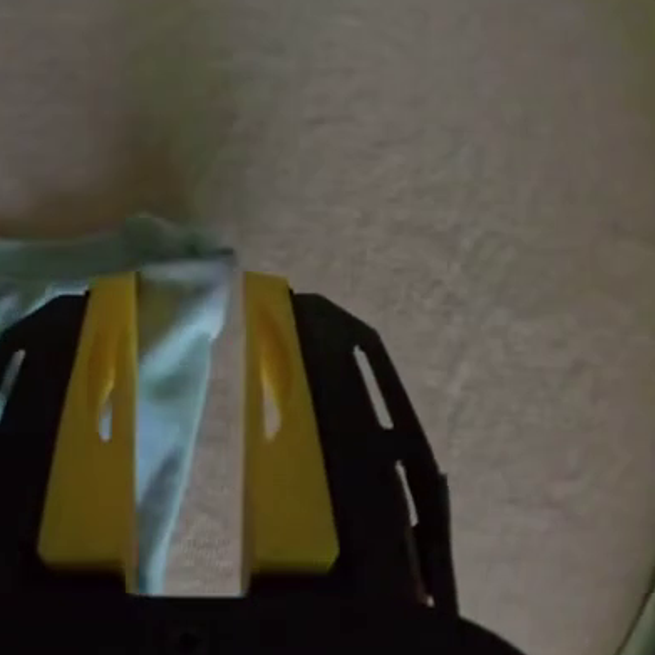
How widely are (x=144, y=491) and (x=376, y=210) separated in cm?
14.2

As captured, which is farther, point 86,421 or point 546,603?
point 546,603

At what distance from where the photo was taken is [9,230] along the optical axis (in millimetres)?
162

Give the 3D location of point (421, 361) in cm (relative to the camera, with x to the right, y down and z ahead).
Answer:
(3.7, 1.3, 18.7)

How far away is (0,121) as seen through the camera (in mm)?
164

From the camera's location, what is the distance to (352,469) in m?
0.077

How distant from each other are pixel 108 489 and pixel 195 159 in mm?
149

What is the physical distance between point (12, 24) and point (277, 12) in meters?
0.135

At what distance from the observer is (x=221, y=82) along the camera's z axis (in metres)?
0.182

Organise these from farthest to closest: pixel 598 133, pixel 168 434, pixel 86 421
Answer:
1. pixel 598 133
2. pixel 168 434
3. pixel 86 421

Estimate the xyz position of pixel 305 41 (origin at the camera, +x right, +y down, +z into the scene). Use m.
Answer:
(-0.003, -0.127, 0.190)

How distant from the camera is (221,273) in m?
0.167

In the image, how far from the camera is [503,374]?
0.194 m

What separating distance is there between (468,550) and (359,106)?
0.190 m

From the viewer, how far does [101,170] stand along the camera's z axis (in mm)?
171

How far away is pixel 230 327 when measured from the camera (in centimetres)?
17.6

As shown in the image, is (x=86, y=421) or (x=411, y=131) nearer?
(x=86, y=421)

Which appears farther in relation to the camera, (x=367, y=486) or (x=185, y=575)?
(x=185, y=575)

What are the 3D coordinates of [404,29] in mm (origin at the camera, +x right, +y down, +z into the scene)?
(44, -137, 199)

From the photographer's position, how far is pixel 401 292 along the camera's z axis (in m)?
0.188

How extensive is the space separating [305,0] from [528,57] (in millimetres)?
114

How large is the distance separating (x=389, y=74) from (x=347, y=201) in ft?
0.215

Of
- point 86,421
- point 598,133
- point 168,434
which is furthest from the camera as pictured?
point 598,133
